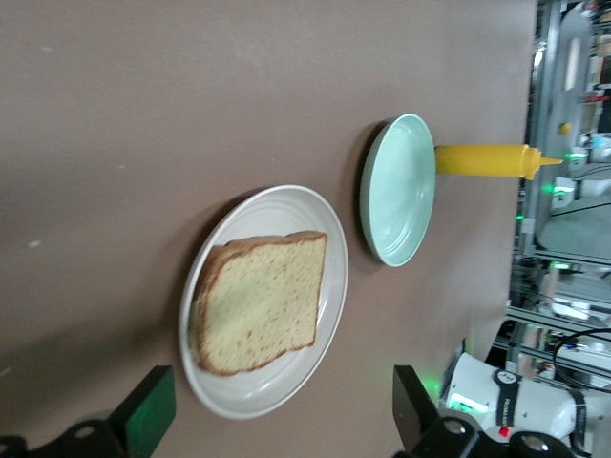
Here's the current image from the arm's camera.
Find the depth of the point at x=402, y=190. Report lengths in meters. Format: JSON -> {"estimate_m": 0.538}
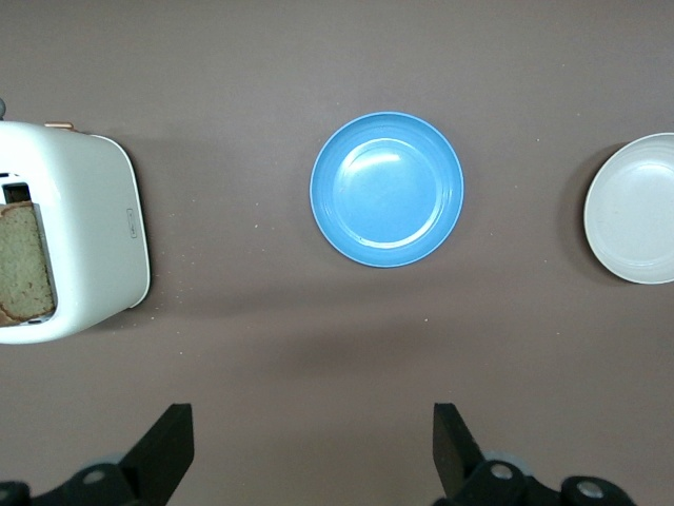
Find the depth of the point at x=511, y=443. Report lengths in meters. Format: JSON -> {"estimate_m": 0.609}
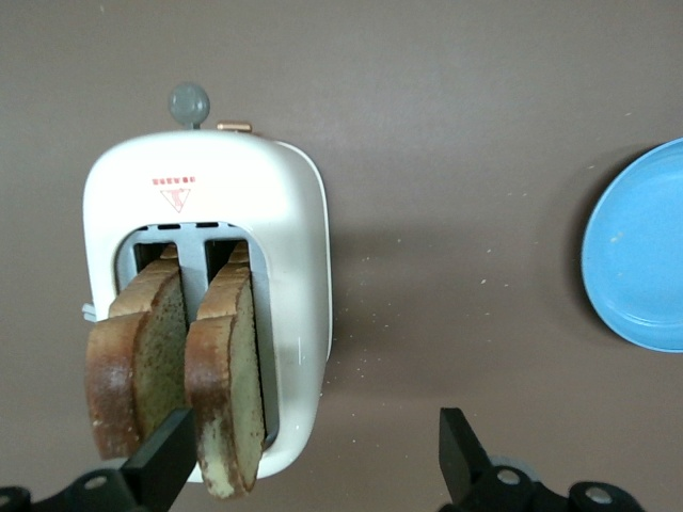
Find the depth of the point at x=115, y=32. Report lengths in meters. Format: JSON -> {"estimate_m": 0.357}
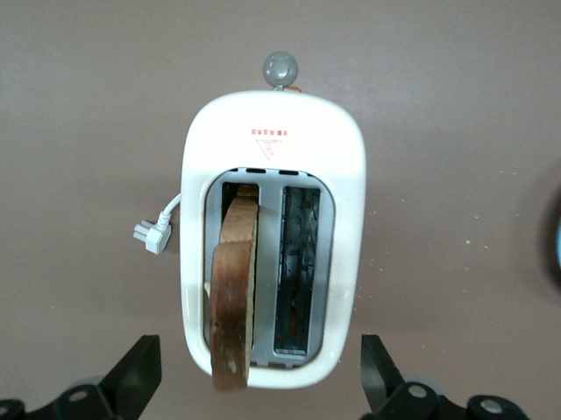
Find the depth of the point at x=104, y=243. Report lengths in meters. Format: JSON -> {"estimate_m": 0.414}
